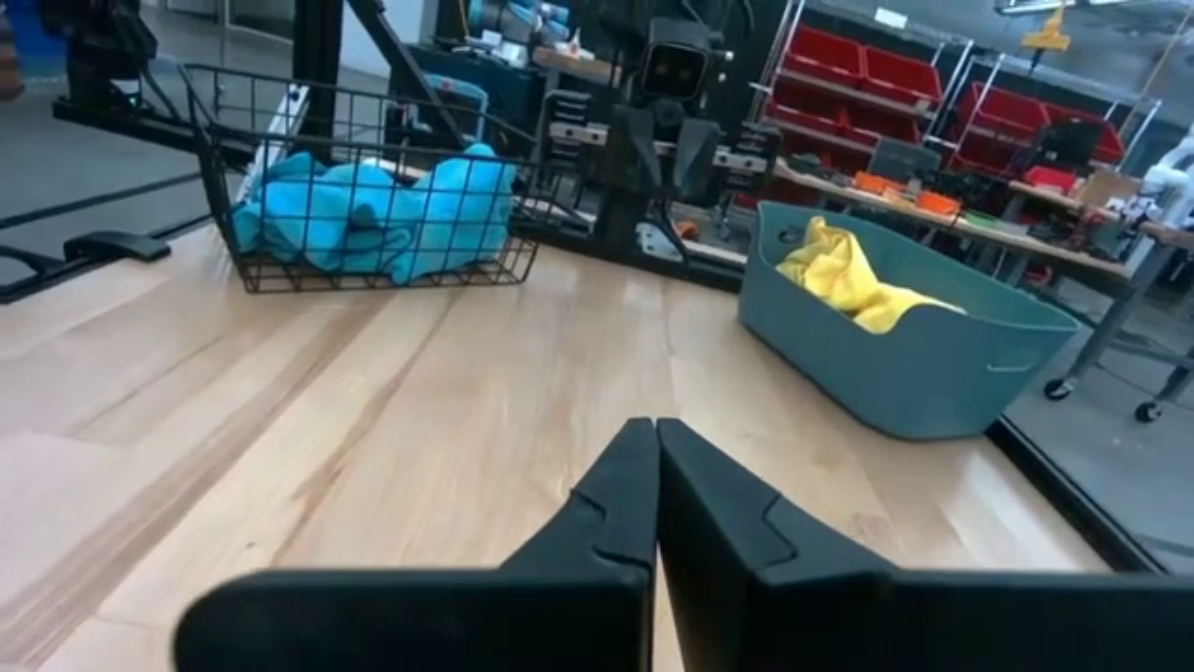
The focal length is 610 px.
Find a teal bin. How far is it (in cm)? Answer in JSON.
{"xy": [926, 379], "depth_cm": 44.8}
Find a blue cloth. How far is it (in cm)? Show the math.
Location: (338, 217)
Opposite edges: (233, 224), (509, 210)
Apparent size = √((509 - 233)² + (224 - 210)²) = 276 px
Real size ≈ 22.0 cm
Distance = focal length · real size / apparent size = 610 · 22.0 / 276 = 48.6 cm
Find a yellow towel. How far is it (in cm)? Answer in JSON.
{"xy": [827, 267], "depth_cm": 55.5}
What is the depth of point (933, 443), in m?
0.492
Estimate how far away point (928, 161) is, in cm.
316.1
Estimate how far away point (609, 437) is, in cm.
38.7
